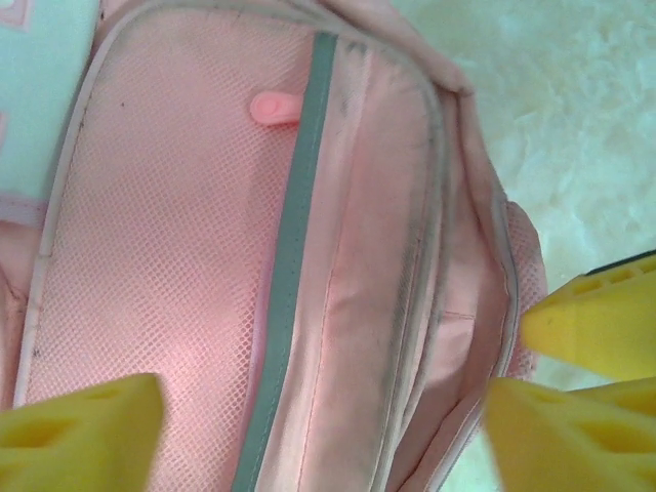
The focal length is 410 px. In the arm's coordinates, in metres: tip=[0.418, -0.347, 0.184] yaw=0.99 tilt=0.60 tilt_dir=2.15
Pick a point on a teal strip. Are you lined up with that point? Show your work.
Teal strip: at (279, 318)
Spot straight below the gripper: (269, 341)
Offset right in the picture: about 0.004 m
Offset up in the picture: about 0.010 m
Picture right, in the arm's axes = (cos(yaw), sin(yaw)) = (cos(0.99), sin(0.99)) = (0.549, 0.836)
Picture up, in the arm's axes = (-sin(yaw), cos(yaw)) = (-0.836, 0.549)
Move = offset right * picture right + offset up * picture up = 0.004 * (0.549, 0.836) + 0.010 * (-0.836, 0.549) = (-0.006, 0.009) m
New position = tip + move = (0.418, -0.347) + (-0.006, 0.009) = (0.412, -0.338) m
Distance to move = sqrt((-0.006)^2 + 0.009^2) = 0.011 m
Lined up (within 0.02 m)? 0.011 < 0.02, so yes
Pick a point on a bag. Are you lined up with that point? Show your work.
Bag: at (283, 231)
Spot straight below the gripper: (269, 341)
Offset right in the picture: about 0.006 m
Offset up in the picture: about 0.051 m
Picture right, in the arm's axes = (cos(yaw), sin(yaw)) = (cos(0.99), sin(0.99)) = (0.549, 0.836)
Picture up, in the arm's axes = (-sin(yaw), cos(yaw)) = (-0.836, 0.549)
Move = offset right * picture right + offset up * picture up = 0.006 * (0.549, 0.836) + 0.051 * (-0.836, 0.549) = (-0.039, 0.033) m
New position = tip + move = (0.418, -0.347) + (-0.039, 0.033) = (0.379, -0.314) m
Distance to move = sqrt((-0.039)^2 + 0.033^2) = 0.051 m
Lined up (within 0.02 m)? 0.051 >= 0.02, so no
